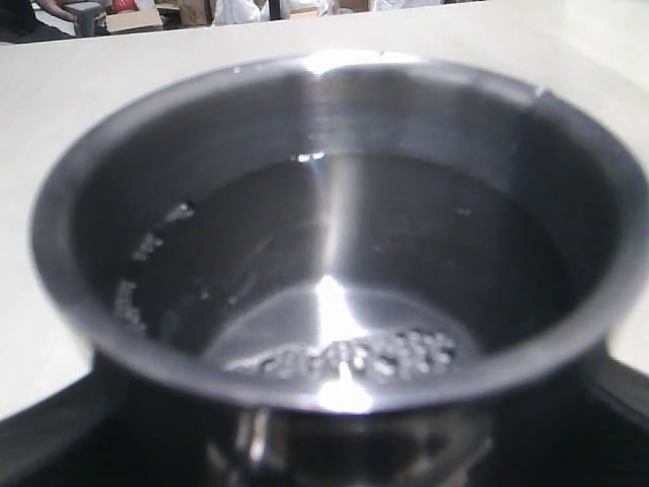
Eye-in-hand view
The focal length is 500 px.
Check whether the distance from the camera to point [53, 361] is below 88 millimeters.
No
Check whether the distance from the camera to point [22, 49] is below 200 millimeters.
No
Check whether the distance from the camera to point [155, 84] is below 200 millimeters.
No
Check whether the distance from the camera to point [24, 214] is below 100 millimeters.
No
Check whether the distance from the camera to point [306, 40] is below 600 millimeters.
Yes
